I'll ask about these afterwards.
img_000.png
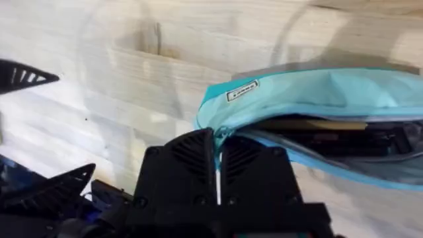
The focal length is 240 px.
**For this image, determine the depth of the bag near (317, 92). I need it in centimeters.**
21.7 cm.

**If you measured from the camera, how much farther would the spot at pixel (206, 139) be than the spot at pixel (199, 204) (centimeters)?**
5.0 cm.

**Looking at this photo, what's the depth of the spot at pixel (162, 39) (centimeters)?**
35.2 cm.

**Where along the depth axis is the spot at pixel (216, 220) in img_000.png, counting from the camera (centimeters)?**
9.8 cm.

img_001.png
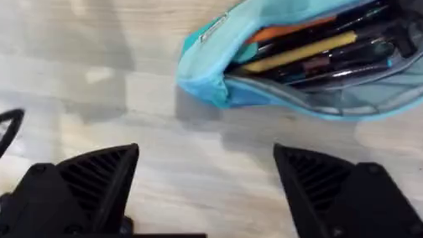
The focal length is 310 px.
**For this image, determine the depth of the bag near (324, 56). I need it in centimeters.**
27.9 cm.

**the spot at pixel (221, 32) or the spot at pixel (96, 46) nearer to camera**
The spot at pixel (221, 32).

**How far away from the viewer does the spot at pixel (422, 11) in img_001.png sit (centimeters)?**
25.5 cm.

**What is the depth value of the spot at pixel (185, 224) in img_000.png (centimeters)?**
9.7 cm.

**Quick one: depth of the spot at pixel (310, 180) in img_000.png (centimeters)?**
32.5 cm.

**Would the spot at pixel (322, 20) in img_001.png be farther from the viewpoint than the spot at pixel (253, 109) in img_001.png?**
No.

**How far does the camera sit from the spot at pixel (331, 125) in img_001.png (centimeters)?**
33.1 cm.

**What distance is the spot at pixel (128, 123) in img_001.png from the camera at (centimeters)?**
37.2 cm.

